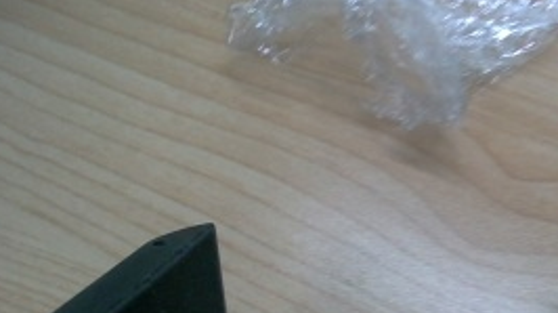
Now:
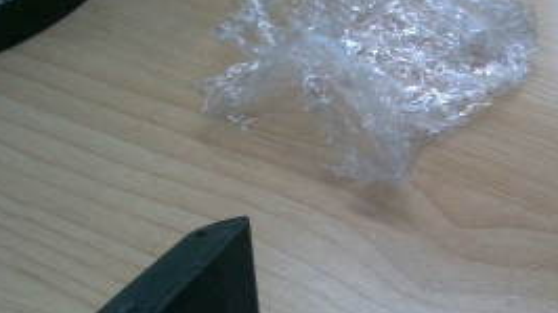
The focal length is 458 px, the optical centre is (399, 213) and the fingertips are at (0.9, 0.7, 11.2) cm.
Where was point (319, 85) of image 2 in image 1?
[364, 9]
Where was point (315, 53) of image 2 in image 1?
out of view
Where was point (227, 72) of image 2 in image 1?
out of view
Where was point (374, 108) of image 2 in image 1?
[425, 39]
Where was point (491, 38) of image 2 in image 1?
out of view
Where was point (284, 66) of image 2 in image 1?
out of view
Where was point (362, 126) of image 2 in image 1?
[409, 60]
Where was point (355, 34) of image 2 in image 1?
out of view
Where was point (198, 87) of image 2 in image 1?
[223, 15]
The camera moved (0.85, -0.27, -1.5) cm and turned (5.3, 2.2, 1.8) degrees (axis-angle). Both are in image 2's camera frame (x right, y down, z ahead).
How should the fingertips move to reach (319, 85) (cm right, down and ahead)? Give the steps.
Match in image 1: (364, 9)
Lens distortion: small
Without the rotation = (364, 9) rotated by (-5.3, -2.2, -1.8) degrees = (342, 59)
Disparity in y = 59 - 85 = -26 px
Pixels from centre = 59 - 213 = -154 px
Depth = (focal length * move down - pixels from centre * move ahead) / disparity = (458 * (-0.27) - (-154) * (-1.5)) / (-26) = (-123.66 - 231) / (-26) = -354.66 / (-26) = 13.6 cm
Right of the camera = (x - centre x) * depth / focal length = (319 - 399) * 13.6 / 458 = -2.4 cm
Down from the camera = (y - centre y) * depth / focal length = (85 - 213) * 13.6 / 458 = -3.8 cm
Offset = (right, down, depth) - fingertips = (-2.4, -3.8, 13.6) - (0.9, 0.7, 11.2) = (-3.3, -4.5, 2.4) cm
Would the fingertips close on that exact spot? no
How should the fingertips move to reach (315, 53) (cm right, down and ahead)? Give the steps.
Match in image 1: out of view, so can't triangulate
Depth by eye: about 14.5 cm
Right of the camera = (x - centre x) * depth / focal length = (315 - 399) * 14.5 / 458 = -2.7 cm
Down from the camera = (y - centre y) * depth / focal length = (53 - 213) * 14.5 / 458 = -5.1 cm
Offset = (right, down, depth) - fingertips = (-2.7, -5.1, 14.5) - (0.9, 0.7, 11.2) = (-3.6, -5.8, 3.3) cm
Would the fingertips close on that exact spot? no
